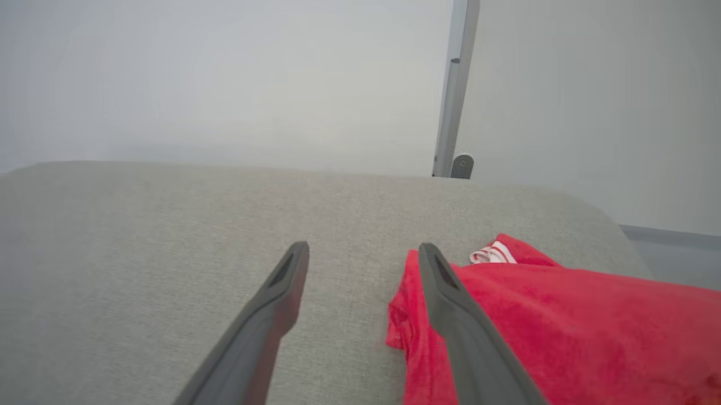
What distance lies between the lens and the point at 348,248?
0.30 metres

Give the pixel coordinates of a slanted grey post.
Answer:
(453, 84)

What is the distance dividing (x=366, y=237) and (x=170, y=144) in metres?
0.62

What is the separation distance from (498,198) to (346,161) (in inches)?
13.81

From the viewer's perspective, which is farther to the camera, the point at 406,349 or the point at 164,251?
the point at 164,251

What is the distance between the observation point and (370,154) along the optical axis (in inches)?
24.05

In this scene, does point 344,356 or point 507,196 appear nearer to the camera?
point 344,356

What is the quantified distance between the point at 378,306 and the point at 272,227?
0.16 metres

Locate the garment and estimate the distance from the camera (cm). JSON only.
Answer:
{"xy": [563, 314], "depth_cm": 18.4}

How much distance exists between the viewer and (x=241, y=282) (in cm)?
27.6

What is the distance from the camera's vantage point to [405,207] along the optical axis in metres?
0.36

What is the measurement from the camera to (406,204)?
0.36 meters

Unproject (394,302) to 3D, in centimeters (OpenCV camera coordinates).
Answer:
(3.3, 9.2, 25.2)

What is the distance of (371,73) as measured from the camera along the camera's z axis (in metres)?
0.50

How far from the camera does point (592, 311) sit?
0.18m

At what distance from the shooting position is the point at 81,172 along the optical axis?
0.47 m

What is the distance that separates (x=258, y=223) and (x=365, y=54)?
338mm

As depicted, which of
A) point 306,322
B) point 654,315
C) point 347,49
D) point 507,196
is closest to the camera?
point 654,315

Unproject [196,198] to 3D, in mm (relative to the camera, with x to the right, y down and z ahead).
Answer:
(-226, -4, 386)
